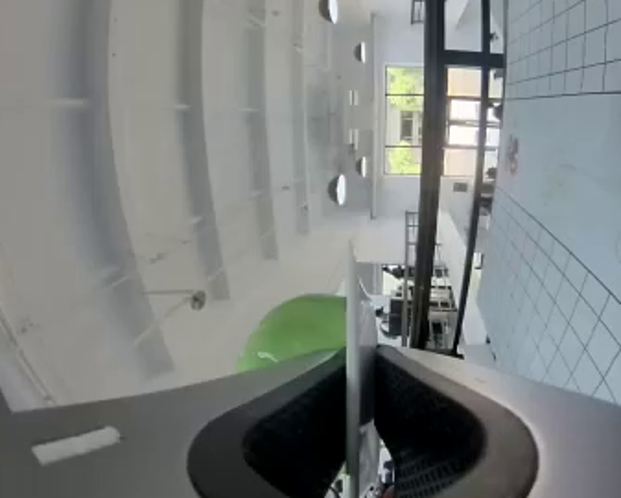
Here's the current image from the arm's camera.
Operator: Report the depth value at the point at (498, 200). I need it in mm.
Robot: Close to 805 mm.
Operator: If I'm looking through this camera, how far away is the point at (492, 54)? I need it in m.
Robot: Roughly 0.69 m from the viewpoint.
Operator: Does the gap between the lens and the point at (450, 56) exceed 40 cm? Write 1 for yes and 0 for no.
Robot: 1
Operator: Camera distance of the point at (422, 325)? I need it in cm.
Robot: Close to 121 cm.
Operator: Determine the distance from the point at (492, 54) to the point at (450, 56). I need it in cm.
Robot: About 16 cm, straight-line.
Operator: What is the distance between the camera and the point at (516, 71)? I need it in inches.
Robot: I'd estimate 22 in.
